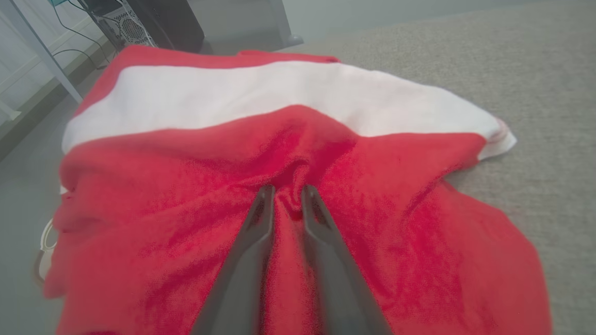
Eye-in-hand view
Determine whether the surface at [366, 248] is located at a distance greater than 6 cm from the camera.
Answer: yes
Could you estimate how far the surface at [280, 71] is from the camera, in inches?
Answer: 4.4 in
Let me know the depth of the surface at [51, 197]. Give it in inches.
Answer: 39.0 in
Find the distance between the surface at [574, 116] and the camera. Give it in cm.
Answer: 12.6 cm
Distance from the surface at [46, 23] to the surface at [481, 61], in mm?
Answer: 2527 mm
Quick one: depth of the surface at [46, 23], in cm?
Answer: 162.9 cm
